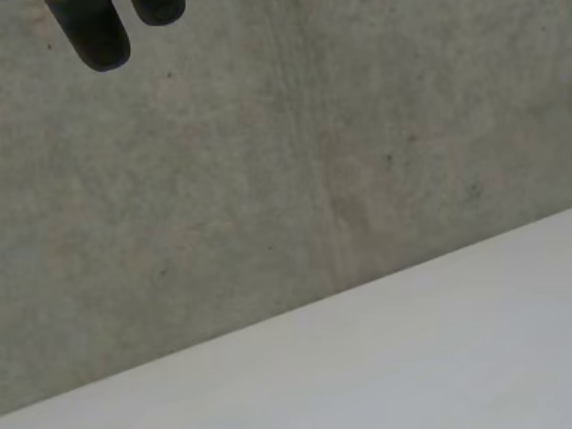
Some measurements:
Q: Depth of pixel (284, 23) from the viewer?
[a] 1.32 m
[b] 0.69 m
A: b
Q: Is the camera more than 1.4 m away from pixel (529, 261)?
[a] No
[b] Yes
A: a
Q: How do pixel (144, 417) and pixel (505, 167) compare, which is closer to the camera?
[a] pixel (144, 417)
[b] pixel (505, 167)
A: a
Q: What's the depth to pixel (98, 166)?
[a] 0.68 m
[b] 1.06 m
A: a
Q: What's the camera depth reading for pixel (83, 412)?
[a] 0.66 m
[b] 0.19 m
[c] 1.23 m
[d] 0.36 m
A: a
